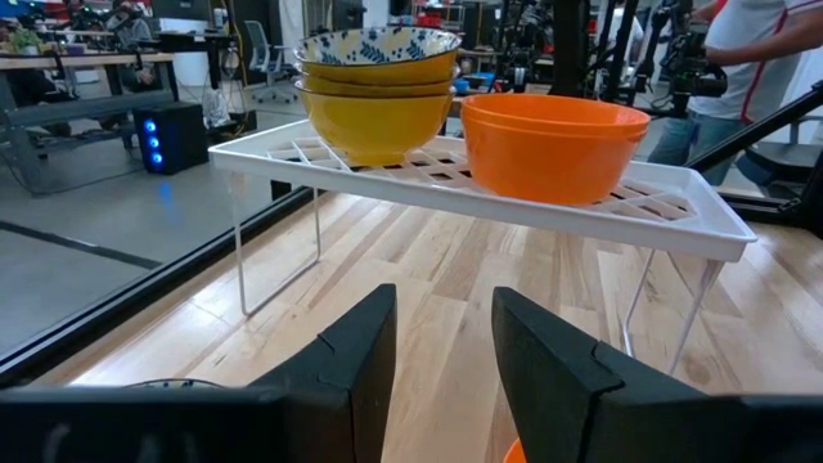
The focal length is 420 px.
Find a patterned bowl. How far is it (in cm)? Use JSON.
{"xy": [409, 46], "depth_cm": 31.3}
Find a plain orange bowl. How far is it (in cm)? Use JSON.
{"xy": [535, 166], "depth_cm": 24.2}
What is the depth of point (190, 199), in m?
2.791
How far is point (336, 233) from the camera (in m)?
0.539
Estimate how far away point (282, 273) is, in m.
0.446
